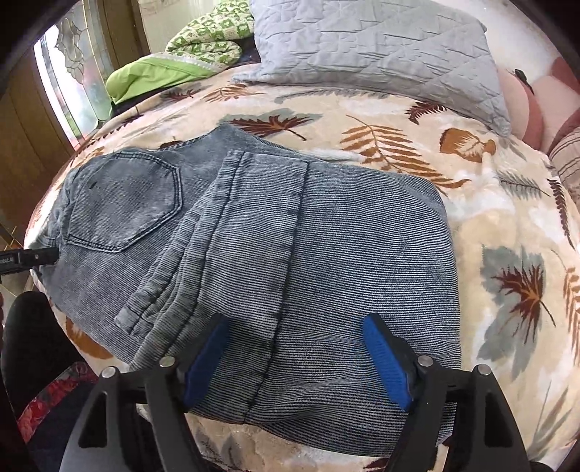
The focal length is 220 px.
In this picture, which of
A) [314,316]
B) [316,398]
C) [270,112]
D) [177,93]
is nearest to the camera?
[316,398]

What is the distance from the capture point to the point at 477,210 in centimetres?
15.0

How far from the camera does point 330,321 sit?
10.8 centimetres

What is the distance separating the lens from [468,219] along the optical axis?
152 mm

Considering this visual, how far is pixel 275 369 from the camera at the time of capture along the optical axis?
0.100 m

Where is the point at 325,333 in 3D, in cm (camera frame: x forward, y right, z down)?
(10.6, 1.6, 3.8)

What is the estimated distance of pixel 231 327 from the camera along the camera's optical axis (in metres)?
0.106

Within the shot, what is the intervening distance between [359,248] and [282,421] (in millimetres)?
102

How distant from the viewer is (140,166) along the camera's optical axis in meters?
0.167

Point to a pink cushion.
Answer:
(525, 109)

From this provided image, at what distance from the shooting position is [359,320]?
0.107m

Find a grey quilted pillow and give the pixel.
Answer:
(373, 47)

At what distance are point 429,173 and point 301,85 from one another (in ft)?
1.126

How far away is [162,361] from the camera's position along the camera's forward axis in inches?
2.64

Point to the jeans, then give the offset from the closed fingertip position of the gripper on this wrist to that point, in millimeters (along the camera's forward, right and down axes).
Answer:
(290, 247), offset (-5, -3, -42)

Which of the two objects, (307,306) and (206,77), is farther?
(206,77)

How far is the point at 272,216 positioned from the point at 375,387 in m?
0.110

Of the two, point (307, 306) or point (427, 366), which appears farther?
point (307, 306)

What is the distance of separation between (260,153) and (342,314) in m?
0.151

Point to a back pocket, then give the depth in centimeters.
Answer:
(123, 207), 15.1 centimeters

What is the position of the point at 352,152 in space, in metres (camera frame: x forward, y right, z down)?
(0.222, 0.065, -0.115)
